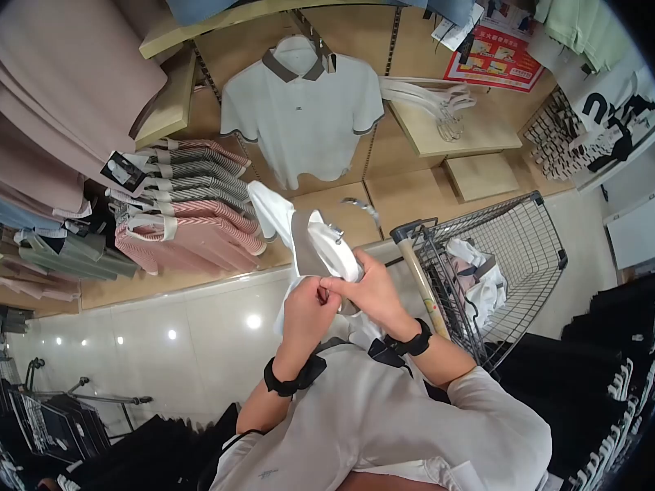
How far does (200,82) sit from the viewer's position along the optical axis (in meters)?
0.543

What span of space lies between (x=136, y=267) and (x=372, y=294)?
142.0cm

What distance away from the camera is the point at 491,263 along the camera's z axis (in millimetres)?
912

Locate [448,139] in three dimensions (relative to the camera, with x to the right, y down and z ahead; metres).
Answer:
(0.432, -0.370, 0.758)

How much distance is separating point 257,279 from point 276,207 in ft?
3.330

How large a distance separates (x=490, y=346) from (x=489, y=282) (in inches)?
11.66

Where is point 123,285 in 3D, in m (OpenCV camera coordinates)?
(-1.326, 0.265, 1.232)

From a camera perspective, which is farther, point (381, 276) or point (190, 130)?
point (190, 130)

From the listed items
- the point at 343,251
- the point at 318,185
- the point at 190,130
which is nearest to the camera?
the point at 343,251

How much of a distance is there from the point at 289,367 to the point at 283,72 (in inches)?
27.52

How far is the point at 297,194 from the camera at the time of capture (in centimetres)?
140.6

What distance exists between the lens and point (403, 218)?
4.410 ft

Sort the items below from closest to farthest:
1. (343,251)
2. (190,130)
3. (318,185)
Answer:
(343,251), (190,130), (318,185)

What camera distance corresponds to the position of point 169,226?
0.604 m

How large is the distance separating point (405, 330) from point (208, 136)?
878 mm

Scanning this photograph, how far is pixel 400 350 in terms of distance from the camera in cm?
35.6

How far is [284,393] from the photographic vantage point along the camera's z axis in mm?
326

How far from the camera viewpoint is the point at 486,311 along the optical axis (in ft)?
2.726

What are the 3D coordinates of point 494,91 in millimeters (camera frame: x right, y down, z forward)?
(823, -730, 838)

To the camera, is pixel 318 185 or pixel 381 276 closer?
pixel 381 276

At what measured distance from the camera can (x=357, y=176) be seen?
142.0 centimetres

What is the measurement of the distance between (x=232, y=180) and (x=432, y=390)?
2.879 feet

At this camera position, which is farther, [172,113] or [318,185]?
[318,185]
